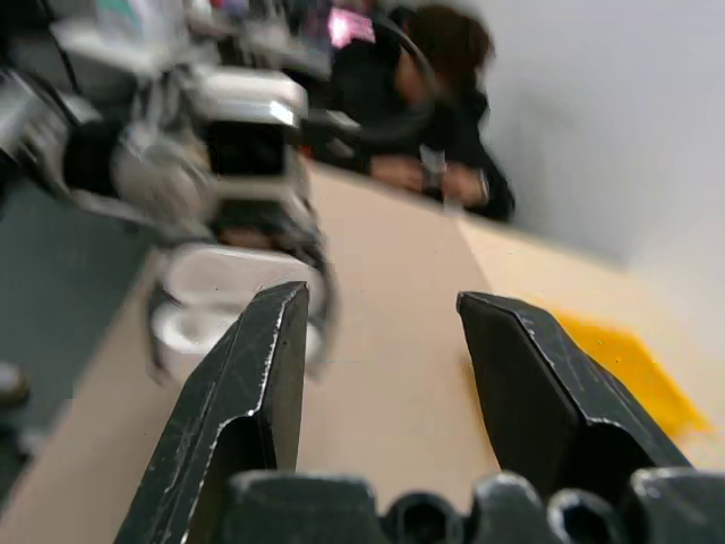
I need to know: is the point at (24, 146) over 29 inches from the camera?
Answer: no
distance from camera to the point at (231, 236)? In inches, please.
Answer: approx. 8.3 inches
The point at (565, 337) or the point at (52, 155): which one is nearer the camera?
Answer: the point at (565, 337)
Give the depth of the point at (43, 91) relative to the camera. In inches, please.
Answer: approx. 11.7 inches
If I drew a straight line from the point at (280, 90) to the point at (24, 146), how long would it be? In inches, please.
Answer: approx. 8.3 inches
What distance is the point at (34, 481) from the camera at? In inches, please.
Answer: approx. 8.6 inches
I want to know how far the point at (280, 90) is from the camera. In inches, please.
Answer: approx. 7.9 inches
